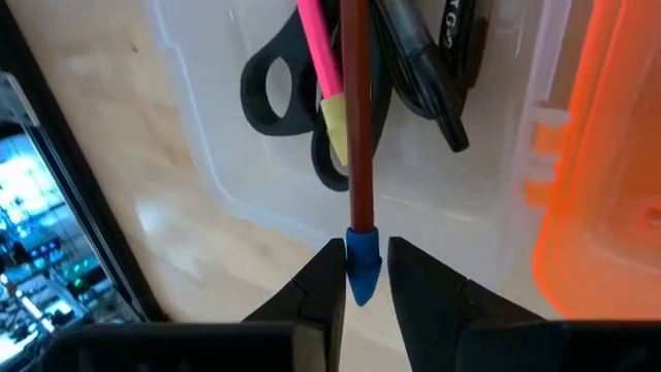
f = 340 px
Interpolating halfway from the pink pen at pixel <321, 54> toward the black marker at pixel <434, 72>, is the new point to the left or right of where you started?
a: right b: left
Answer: a
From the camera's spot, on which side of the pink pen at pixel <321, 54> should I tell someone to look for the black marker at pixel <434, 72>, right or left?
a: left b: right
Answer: b
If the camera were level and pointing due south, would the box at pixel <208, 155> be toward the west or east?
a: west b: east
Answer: b
